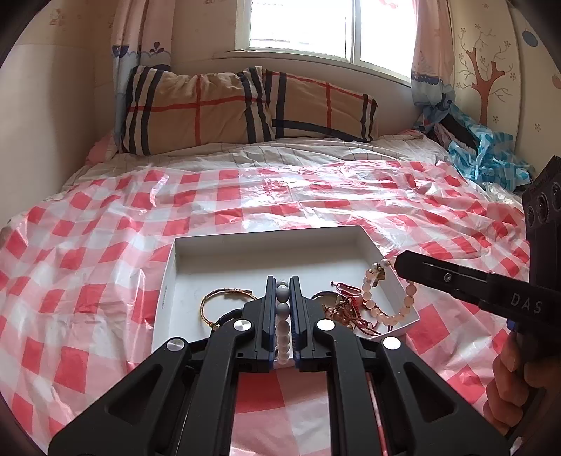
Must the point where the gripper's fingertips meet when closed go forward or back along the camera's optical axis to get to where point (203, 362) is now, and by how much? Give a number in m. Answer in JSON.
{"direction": "back", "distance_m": 0.073}

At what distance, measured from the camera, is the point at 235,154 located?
0.710 metres

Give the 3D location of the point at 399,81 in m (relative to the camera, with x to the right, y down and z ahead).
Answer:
(0.756, -0.915, 0.958)

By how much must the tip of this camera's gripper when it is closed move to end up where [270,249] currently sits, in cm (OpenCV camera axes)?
(-1.2, -0.4, 19.1)

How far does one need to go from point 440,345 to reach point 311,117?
3.011 feet

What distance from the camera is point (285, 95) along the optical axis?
81.0 cm

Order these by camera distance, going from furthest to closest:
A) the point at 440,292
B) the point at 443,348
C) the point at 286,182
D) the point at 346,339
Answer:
the point at 286,182
the point at 440,292
the point at 443,348
the point at 346,339

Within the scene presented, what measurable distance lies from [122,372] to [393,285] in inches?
13.81

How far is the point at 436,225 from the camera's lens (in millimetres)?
389

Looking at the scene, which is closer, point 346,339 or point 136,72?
point 346,339

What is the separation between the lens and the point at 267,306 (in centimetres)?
9.5

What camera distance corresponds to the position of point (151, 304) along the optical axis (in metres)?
0.234

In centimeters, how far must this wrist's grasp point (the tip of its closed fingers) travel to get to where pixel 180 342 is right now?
7.3

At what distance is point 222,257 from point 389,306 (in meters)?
0.246

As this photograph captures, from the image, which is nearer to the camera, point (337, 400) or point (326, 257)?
point (337, 400)

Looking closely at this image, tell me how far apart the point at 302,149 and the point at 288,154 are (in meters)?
0.074

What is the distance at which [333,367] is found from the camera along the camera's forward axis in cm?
6.0

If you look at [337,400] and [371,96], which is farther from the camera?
[371,96]

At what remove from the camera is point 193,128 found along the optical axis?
28.05 inches

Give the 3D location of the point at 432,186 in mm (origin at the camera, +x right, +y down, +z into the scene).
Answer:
(499, -136, 563)

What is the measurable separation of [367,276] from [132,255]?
1.143 feet

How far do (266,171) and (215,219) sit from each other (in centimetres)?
26.0

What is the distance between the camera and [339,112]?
2.866 ft

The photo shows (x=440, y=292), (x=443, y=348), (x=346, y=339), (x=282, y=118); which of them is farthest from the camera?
(x=282, y=118)

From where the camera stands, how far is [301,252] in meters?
0.327

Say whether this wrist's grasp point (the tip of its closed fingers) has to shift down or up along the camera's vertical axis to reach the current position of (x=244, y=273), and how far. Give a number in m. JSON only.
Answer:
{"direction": "down", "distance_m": 0.027}

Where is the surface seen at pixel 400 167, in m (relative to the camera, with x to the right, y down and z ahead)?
(0.428, -0.212, 0.650)
